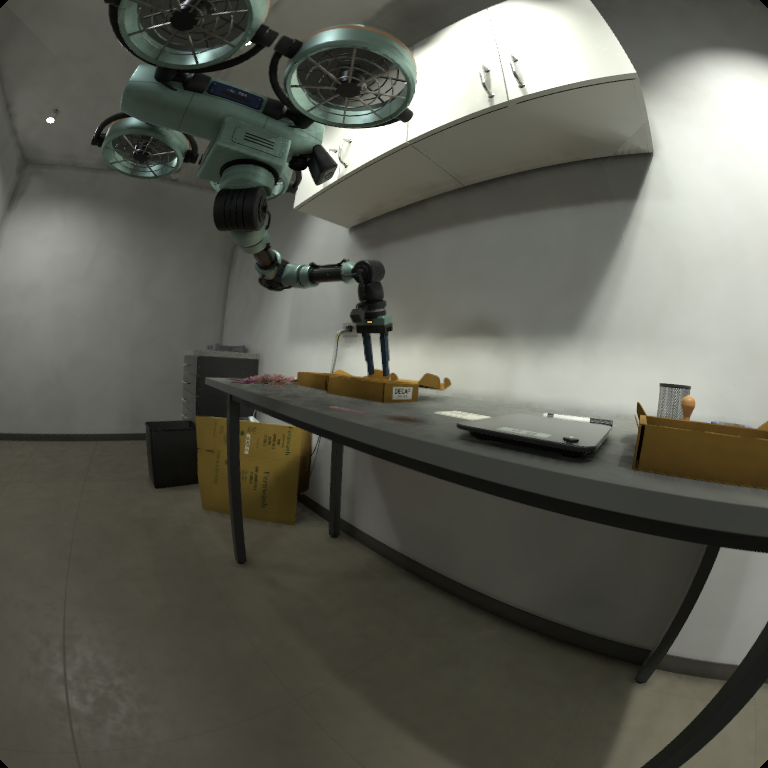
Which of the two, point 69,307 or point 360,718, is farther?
point 69,307

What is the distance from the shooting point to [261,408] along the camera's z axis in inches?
33.66

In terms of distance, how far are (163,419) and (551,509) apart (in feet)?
10.764

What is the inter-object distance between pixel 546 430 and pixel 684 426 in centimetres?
19.3

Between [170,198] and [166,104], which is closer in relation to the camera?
[166,104]

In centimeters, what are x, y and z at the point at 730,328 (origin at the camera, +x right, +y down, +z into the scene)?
(85.2, -13.6, 45.8)

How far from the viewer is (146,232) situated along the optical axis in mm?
2273

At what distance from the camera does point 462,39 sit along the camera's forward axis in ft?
2.029

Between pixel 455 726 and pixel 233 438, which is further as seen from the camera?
pixel 233 438

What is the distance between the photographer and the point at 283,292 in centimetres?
201.2

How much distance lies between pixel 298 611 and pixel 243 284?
259.8 centimetres

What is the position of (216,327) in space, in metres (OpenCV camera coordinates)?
(-1.693, -0.571, 2.943)

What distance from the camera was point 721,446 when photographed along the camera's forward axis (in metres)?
0.173

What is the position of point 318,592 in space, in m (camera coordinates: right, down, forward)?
(-0.240, 0.763, 1.001)

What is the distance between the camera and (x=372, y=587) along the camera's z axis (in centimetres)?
106.6

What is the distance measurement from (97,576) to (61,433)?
7.220ft

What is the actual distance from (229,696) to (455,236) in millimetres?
1581

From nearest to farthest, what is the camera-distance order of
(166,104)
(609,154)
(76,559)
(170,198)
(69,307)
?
(166,104) → (609,154) → (76,559) → (69,307) → (170,198)

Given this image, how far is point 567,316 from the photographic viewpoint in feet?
2.623

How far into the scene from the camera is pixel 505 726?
425mm

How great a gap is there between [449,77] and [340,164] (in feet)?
1.777

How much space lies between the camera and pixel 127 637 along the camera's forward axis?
1.719 feet

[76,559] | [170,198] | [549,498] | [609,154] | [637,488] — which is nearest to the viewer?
[637,488]
